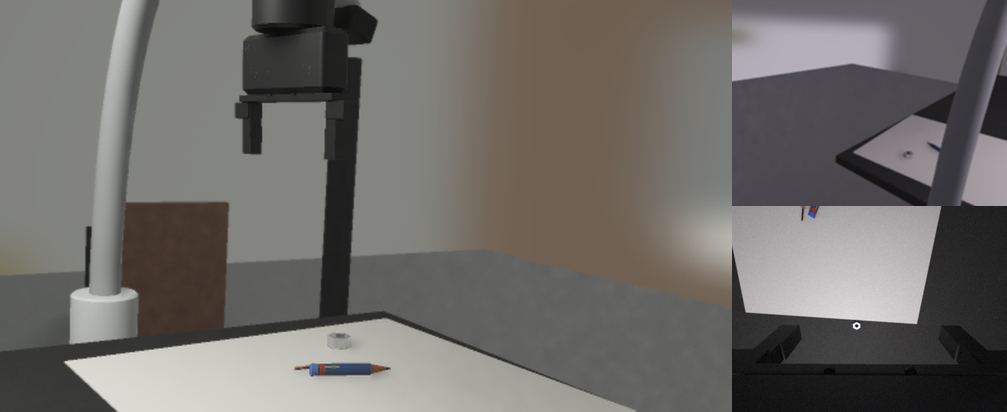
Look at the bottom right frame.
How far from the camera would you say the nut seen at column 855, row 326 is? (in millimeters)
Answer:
That's 383 mm.
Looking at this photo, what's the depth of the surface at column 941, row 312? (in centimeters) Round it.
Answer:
Looks like 38 cm.
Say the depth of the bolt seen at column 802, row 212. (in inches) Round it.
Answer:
12 in.
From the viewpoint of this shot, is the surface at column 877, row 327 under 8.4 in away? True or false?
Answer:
False.
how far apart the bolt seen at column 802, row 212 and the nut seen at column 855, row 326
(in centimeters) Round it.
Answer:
Around 26 cm.
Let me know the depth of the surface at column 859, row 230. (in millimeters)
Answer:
Roughly 313 mm.
